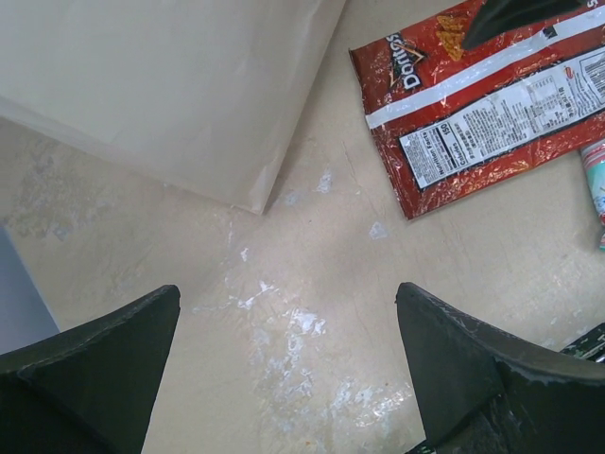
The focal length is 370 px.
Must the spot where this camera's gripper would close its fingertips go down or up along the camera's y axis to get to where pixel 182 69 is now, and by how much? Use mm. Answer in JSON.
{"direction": "up", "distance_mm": 112}

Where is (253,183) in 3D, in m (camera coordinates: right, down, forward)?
(-0.046, -0.040, 0.320)

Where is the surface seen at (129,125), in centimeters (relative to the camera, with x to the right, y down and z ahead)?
(-9.7, -5.7, 19.9)

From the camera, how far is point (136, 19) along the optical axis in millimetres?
165

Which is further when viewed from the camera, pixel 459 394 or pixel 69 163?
pixel 69 163

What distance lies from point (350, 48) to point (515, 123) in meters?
0.174

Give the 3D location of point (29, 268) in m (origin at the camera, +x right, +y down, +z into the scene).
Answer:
(-0.313, 0.043, 0.410)

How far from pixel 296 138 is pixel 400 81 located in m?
0.114

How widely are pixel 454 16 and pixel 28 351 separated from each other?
405 millimetres

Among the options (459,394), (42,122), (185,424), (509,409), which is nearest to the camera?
(509,409)

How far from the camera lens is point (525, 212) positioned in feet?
1.098

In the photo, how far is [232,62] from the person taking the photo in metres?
0.223

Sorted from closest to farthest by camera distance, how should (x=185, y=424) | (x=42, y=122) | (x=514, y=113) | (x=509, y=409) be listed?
(x=509, y=409)
(x=42, y=122)
(x=514, y=113)
(x=185, y=424)

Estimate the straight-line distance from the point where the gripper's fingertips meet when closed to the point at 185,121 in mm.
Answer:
135

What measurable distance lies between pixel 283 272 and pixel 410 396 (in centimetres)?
16.6

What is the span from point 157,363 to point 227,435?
28.7 cm

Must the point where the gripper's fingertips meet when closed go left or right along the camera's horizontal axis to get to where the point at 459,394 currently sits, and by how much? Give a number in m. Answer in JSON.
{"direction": "right", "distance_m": 0.046}

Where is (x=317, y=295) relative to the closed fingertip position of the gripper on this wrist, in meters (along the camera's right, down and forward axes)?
(0.018, 0.039, 0.210)

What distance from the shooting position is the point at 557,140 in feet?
1.044

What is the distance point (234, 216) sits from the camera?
37.6 cm

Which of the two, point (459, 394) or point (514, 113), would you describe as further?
point (514, 113)

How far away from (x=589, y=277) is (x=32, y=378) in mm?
396

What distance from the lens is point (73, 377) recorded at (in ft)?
0.261

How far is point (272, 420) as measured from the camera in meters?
0.357

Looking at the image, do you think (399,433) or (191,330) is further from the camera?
(191,330)

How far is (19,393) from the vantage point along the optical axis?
2.55 inches

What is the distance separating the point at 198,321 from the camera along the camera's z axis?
375 millimetres
